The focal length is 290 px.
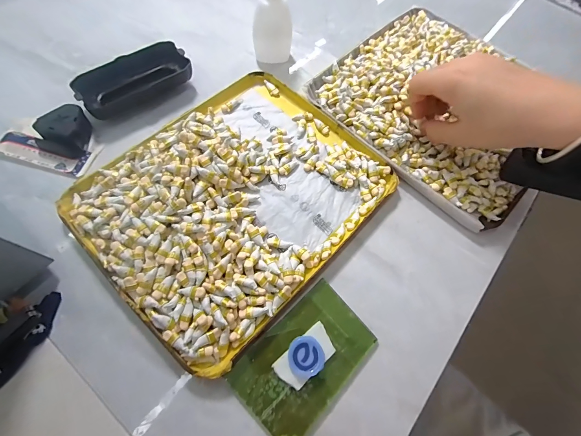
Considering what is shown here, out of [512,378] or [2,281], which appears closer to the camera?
[2,281]

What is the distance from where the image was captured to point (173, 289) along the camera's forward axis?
0.22 meters

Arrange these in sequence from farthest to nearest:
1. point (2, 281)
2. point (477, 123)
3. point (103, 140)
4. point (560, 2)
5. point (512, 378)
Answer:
point (512, 378) > point (560, 2) > point (103, 140) > point (477, 123) > point (2, 281)

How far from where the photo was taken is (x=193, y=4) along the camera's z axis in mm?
385

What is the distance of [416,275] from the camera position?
255 millimetres

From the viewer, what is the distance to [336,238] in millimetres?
257

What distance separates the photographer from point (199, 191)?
0.824 feet

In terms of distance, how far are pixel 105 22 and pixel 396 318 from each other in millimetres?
461

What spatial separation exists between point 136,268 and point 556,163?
13.43 inches

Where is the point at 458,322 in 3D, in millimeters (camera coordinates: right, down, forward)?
(140, 87, 242)

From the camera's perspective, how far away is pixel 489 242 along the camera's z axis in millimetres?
271

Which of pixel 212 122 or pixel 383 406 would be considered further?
pixel 212 122

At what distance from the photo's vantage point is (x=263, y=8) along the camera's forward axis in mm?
297

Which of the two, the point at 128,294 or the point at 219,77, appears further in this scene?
the point at 219,77

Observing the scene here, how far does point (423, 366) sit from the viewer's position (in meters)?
0.23

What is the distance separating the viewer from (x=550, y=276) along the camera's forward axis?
0.98 m

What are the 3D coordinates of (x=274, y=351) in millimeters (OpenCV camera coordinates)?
(-12, 102, 223)

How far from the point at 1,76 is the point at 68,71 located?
65mm

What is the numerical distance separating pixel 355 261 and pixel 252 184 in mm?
116

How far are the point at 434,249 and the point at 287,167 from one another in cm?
15.7

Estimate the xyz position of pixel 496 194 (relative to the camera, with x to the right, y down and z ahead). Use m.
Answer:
(0.198, -0.022, 0.281)

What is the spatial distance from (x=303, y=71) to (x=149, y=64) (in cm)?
17.0

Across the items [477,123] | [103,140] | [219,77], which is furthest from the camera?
[219,77]
